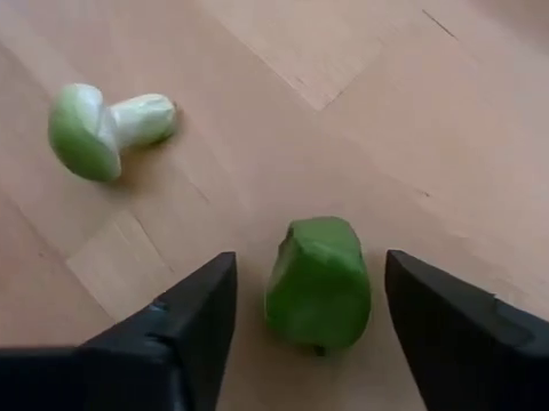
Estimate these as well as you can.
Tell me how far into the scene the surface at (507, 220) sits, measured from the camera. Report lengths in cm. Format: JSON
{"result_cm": 11.9}

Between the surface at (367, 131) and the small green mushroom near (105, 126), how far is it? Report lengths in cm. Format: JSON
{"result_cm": 8.2}

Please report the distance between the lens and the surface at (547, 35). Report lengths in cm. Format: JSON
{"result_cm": 12.9}

